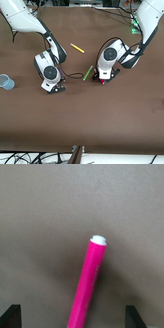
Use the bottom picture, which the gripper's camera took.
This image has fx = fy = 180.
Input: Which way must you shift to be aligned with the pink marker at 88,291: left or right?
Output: The pink marker at 88,291? right.
